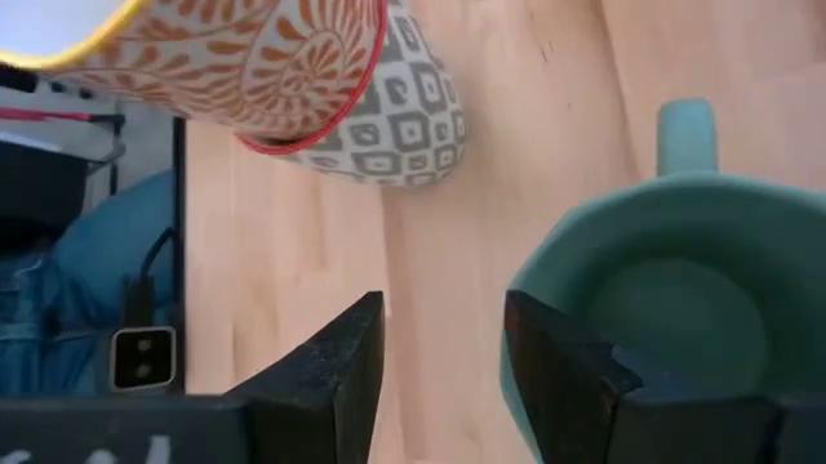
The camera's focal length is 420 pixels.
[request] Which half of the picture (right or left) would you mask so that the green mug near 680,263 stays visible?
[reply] Left.
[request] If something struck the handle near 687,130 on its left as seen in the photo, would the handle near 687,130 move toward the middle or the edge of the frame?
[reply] The edge.
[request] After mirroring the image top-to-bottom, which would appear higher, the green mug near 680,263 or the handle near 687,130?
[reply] The green mug.
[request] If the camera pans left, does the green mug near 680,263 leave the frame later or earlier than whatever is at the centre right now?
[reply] Earlier.
